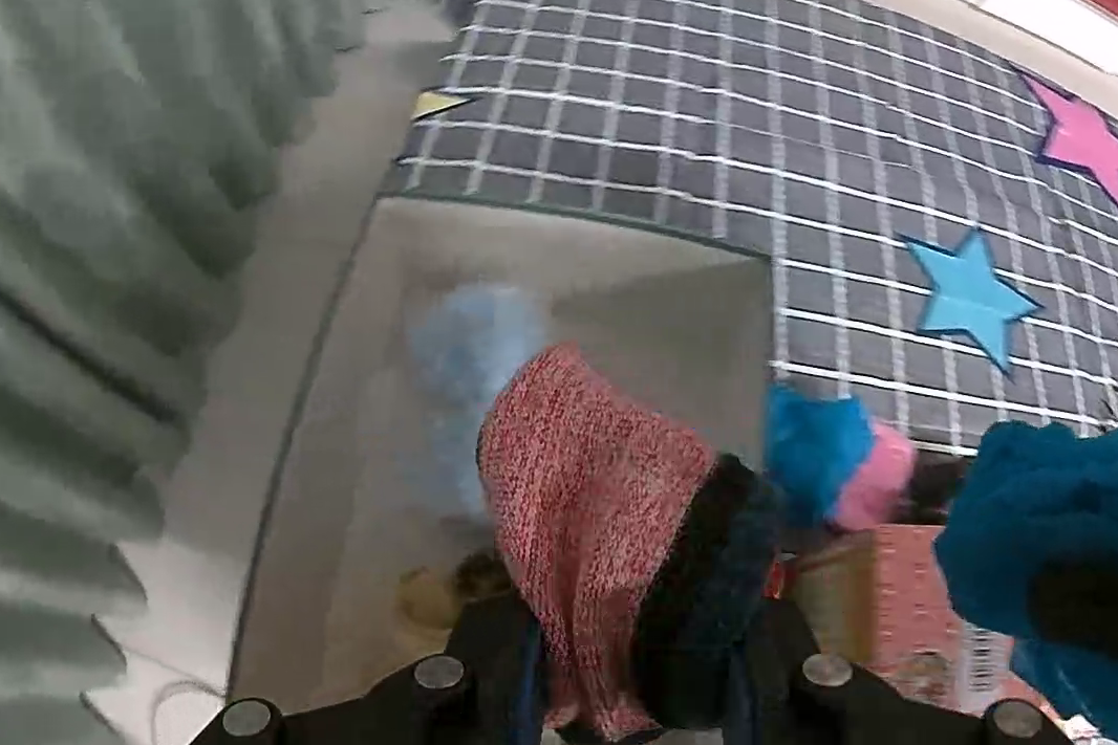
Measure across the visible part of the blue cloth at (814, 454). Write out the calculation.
Real span ≈ 6.9 cm
Edges: (803, 526), (824, 400)
Span in pixels = √((824 - 803)² + (526 - 400)²) = 128 px
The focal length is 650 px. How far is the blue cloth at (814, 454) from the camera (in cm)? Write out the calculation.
Distance from the camera = focal length · real span / span in pixels = 650 · 6.9 / 128 = 35.0 cm
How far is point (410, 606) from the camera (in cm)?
27.1
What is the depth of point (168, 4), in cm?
57.8
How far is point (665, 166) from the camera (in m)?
0.442
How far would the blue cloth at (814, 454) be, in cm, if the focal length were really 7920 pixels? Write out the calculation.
Distance from the camera = focal length · real span / span in pixels = 7920 · 6.9 / 128 = 426.9 cm
